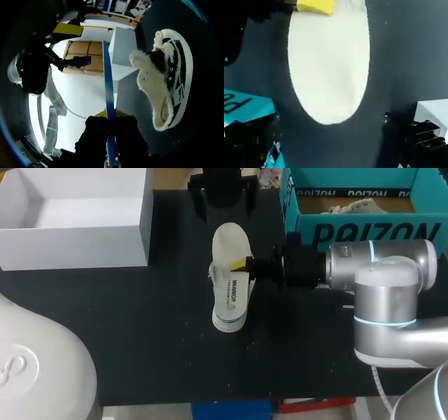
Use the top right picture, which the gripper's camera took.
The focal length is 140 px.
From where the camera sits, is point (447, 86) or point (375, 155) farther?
point (375, 155)

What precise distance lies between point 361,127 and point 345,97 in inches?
9.52

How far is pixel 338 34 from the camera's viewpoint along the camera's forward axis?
0.442ft

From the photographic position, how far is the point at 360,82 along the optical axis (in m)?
0.143

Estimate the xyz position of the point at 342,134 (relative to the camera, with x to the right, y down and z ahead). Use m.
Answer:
(0.019, 0.137, 0.366)

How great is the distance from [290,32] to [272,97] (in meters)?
0.269

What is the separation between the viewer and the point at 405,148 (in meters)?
0.070

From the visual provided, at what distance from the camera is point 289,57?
0.134 m

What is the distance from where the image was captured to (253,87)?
0.348 meters

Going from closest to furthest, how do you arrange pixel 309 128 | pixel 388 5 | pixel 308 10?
pixel 308 10
pixel 388 5
pixel 309 128

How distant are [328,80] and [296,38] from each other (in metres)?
0.053

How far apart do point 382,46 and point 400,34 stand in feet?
0.173

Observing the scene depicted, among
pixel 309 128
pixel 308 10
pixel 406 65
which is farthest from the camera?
pixel 309 128

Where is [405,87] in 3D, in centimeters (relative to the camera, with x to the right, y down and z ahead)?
(17.0, 1.3, 32.2)

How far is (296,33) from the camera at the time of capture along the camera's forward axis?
0.130 m

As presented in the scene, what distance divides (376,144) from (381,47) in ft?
0.872

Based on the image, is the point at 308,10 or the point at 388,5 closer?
the point at 308,10

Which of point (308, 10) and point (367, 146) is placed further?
point (367, 146)

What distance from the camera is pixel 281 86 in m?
0.341

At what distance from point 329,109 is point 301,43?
7.3 cm

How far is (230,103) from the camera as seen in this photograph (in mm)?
276

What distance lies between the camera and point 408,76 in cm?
31.5

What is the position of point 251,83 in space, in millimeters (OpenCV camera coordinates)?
(-232, 5, 346)
